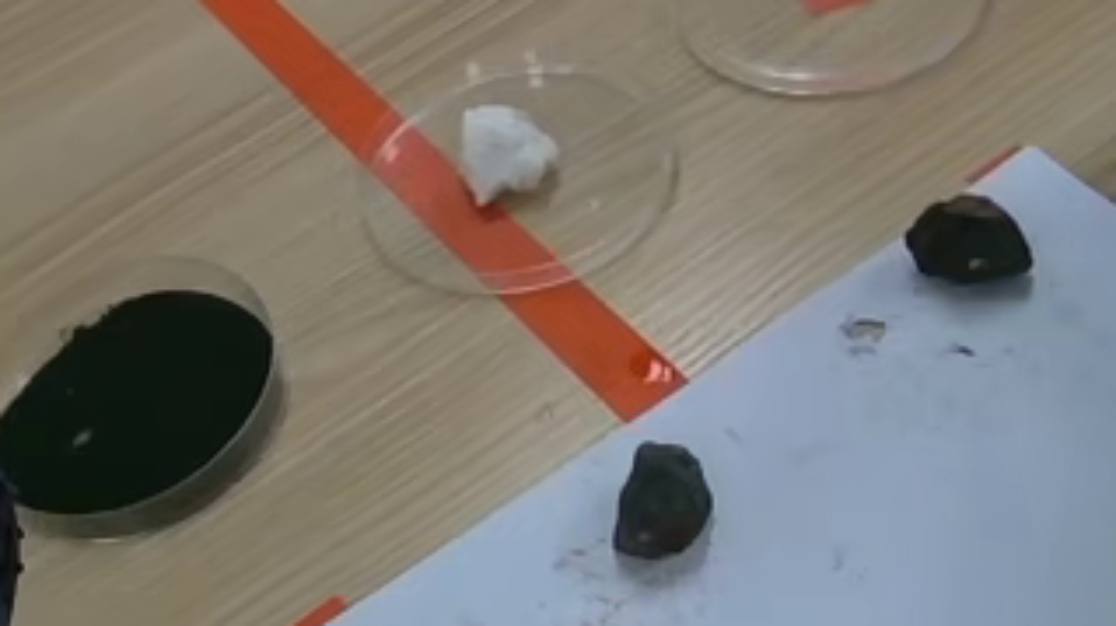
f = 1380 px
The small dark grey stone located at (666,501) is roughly twenty-one millimetres across.
